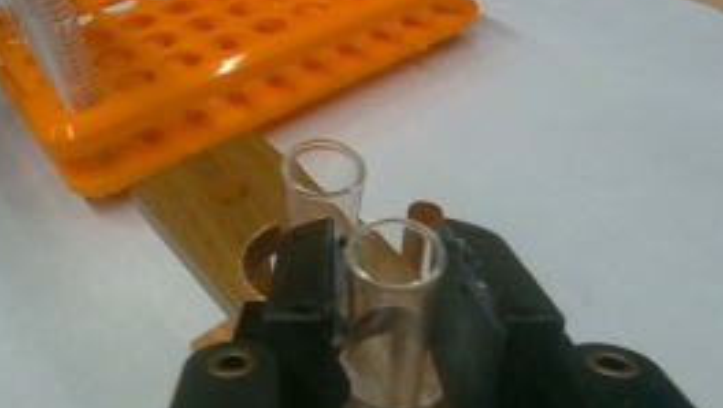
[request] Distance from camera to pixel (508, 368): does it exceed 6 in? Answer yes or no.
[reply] no
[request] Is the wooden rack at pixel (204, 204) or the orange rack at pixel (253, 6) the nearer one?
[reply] The wooden rack is closer.
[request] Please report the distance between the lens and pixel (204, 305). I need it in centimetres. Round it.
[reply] Looks like 22 cm.
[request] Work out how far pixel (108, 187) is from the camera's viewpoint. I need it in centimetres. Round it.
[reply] Around 24 cm.
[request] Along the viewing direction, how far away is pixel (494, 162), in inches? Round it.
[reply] It's roughly 11 in from the lens.
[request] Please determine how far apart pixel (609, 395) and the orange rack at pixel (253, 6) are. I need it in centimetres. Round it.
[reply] ~27 cm
